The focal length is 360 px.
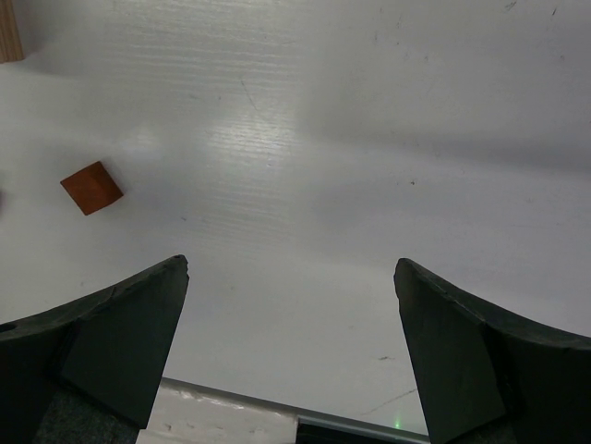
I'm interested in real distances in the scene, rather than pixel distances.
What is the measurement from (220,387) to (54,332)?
0.325 m

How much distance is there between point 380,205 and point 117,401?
7.09 inches

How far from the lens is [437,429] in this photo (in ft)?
0.333

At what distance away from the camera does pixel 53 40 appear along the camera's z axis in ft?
0.729

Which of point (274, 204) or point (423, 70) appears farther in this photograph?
point (274, 204)

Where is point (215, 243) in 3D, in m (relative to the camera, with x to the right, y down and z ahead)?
(-0.066, 0.018, 0.275)

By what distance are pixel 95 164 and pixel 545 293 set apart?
0.323 meters

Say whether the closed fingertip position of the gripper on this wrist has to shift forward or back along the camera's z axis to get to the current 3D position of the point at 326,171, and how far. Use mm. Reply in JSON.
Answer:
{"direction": "forward", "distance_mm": 81}

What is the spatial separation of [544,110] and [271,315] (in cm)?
23.4

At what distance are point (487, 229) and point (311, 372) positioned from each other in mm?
195

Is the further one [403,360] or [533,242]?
[403,360]

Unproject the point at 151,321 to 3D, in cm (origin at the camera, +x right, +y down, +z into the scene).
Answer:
(-4.9, 3.3, 11.6)

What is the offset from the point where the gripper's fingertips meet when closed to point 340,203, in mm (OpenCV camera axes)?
(30, -29, 90)

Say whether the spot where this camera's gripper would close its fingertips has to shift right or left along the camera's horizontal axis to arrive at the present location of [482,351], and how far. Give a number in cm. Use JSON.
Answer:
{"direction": "right", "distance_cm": 4.3}

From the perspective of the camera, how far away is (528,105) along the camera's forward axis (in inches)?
7.48

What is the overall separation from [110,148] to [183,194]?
0.195 feet

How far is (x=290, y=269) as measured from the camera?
0.273 metres

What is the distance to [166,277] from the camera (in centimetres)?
12.8

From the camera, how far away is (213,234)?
271 millimetres

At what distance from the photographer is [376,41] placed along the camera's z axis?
0.190 m

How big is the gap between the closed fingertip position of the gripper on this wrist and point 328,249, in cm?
11.1

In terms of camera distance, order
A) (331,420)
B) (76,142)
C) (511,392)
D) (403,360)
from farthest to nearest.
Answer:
(331,420), (403,360), (76,142), (511,392)

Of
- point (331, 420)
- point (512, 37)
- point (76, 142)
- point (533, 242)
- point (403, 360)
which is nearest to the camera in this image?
point (512, 37)

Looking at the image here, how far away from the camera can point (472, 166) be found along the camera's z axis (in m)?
0.211

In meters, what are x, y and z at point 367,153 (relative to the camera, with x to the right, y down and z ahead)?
(0.039, -0.040, 0.219)

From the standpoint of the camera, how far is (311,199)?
0.241 metres

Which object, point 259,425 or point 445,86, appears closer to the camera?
point 445,86
